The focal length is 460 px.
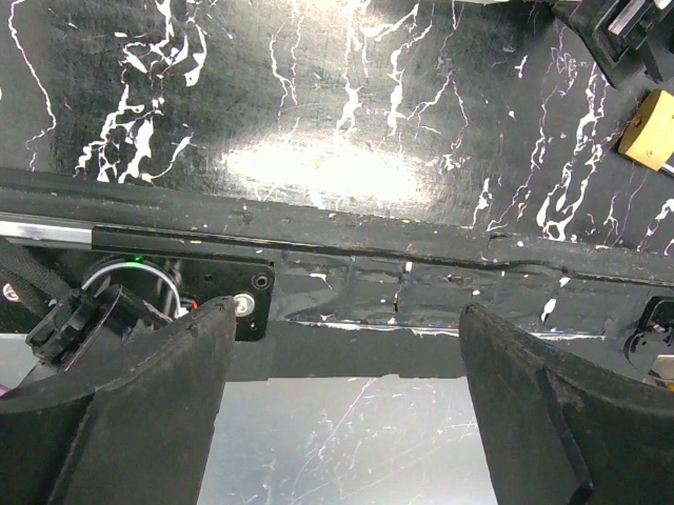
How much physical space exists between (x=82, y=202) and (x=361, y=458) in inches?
13.82

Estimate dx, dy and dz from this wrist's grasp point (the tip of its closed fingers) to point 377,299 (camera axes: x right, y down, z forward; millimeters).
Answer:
(33, 22, 246)

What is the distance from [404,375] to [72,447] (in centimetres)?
39.2

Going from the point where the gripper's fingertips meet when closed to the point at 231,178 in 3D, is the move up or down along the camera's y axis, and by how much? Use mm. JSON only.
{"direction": "up", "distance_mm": 71}

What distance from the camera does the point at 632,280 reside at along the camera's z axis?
18.22 inches

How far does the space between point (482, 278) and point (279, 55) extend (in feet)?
0.84

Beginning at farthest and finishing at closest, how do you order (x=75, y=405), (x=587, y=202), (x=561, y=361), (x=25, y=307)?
(x=587, y=202), (x=25, y=307), (x=561, y=361), (x=75, y=405)

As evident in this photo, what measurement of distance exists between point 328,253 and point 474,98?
0.16 meters

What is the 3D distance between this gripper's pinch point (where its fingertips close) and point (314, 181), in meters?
0.20

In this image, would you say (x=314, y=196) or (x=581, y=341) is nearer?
(x=314, y=196)

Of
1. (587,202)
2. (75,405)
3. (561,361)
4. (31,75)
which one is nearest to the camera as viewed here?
(75,405)

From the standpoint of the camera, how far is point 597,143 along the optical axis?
0.38 m

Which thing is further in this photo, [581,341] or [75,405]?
[581,341]

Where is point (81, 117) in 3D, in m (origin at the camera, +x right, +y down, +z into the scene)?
(-0.159, -0.084, 0.287)

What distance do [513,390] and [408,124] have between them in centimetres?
26.9

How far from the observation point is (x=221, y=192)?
0.33 meters

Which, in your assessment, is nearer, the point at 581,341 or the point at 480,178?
the point at 480,178

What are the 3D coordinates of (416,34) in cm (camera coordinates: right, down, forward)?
(5.5, -15.1, 31.2)

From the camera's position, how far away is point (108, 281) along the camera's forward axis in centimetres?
31.0

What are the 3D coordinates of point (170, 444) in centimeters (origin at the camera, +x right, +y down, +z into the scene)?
(-3.6, 4.2, 10.0)

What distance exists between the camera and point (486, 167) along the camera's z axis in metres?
0.37

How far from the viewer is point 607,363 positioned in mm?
497

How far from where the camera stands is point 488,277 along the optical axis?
415mm

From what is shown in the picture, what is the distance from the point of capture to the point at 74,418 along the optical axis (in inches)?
2.60

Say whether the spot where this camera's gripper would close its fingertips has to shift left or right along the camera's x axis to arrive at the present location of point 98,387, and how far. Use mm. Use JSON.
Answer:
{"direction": "left", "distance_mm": 43}

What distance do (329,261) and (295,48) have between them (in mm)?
159

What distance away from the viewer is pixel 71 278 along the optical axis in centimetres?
32.5
